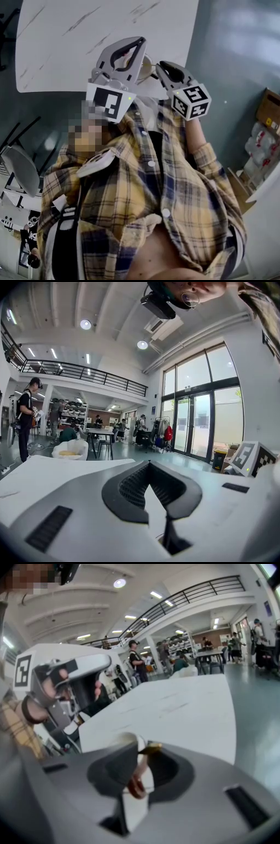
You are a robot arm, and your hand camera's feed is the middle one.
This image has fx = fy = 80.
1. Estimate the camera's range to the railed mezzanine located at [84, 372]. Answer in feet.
11.8 feet
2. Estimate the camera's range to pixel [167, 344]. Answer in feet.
10.5 feet
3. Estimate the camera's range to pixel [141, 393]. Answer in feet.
16.1 feet
